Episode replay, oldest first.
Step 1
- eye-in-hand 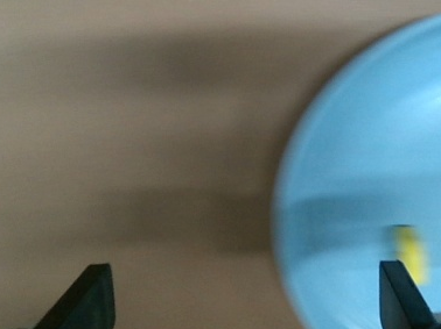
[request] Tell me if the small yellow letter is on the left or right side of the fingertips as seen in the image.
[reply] right
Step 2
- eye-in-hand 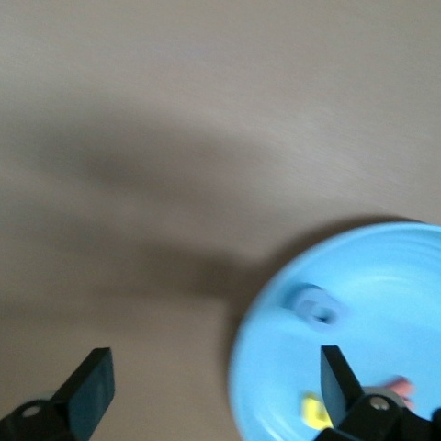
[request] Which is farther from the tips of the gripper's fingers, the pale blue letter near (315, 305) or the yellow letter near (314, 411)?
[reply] the yellow letter
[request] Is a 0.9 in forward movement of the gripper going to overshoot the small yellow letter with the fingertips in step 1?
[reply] nope
